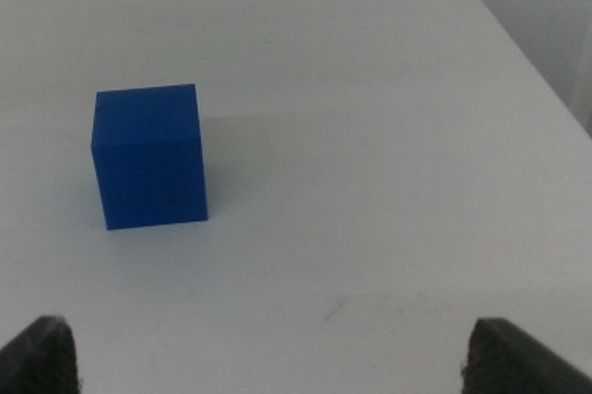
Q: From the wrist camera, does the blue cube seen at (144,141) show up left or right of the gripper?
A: Left
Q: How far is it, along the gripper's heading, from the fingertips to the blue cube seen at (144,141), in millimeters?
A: Approximately 210 mm
